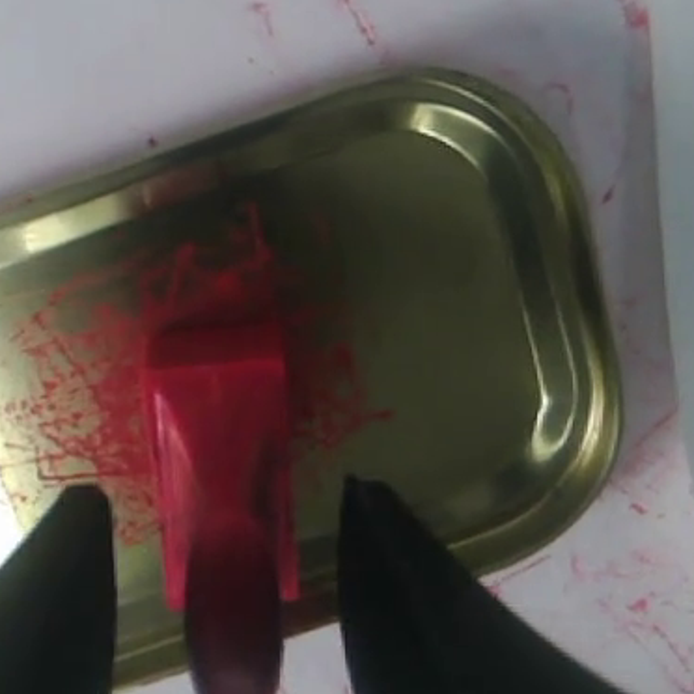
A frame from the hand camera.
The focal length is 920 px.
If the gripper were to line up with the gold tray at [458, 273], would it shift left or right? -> right
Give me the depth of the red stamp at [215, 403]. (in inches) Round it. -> 5
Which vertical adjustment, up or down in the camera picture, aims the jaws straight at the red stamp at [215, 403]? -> up
